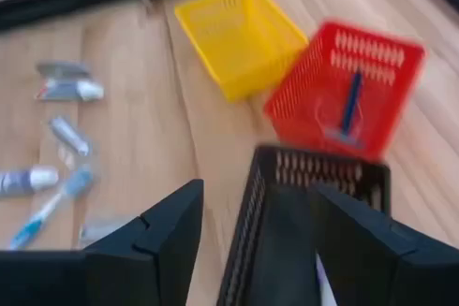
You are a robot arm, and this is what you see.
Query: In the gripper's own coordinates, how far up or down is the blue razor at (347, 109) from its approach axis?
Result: 3.2 centimeters down.
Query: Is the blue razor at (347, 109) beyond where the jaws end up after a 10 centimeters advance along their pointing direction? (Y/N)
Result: Y.
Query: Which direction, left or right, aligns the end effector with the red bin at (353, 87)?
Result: Right.
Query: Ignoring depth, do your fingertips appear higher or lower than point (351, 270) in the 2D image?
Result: Higher.
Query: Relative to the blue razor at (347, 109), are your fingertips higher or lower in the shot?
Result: Lower.
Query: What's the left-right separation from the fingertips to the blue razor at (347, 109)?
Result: 11.5 centimeters right.
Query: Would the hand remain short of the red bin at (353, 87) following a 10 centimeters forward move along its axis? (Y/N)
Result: Y.
